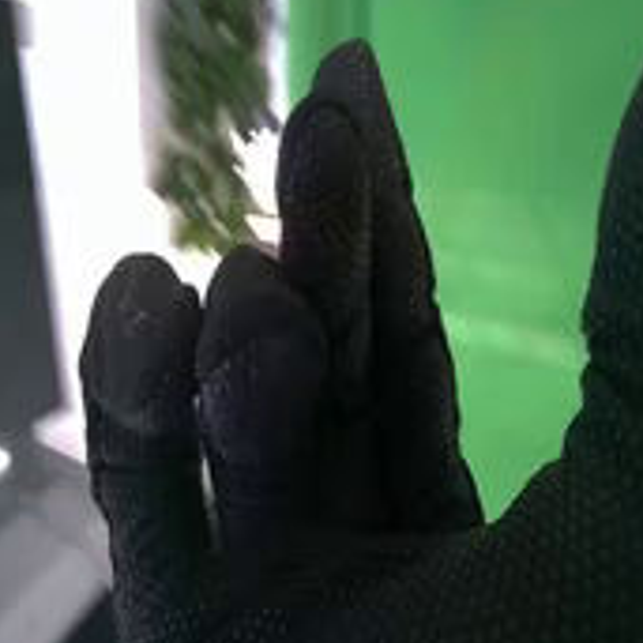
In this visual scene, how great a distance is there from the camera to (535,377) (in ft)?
4.04

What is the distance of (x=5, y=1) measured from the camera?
581 millimetres

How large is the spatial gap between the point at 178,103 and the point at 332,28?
1.92 metres

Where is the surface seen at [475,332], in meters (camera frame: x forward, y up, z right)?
(1.280, -0.019, 0.465)

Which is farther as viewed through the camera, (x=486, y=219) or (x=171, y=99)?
(x=171, y=99)

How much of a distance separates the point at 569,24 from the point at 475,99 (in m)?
0.24

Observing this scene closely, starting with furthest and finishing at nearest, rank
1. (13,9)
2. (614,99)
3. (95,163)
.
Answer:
(95,163) > (614,99) > (13,9)

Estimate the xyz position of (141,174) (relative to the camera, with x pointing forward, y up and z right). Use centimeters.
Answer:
(282.4, 55.2, -120.6)

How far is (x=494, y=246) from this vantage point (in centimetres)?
121.1

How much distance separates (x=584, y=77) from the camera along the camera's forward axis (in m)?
1.04

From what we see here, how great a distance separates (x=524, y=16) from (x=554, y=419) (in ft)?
2.10

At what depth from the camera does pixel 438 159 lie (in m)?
1.23

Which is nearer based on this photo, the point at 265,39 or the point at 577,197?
the point at 577,197

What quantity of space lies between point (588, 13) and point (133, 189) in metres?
2.62

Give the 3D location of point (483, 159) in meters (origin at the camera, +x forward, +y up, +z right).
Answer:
(1.177, 0.254, 0.451)

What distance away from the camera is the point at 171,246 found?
300.2 cm

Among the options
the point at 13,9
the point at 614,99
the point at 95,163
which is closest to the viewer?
the point at 13,9

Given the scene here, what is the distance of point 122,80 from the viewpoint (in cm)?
268.1

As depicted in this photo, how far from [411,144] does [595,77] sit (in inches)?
18.46

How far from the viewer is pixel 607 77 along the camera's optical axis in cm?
102.8

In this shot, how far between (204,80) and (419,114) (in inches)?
78.16

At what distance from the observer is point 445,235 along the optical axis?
1.26 metres

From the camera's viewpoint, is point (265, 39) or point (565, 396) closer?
point (565, 396)
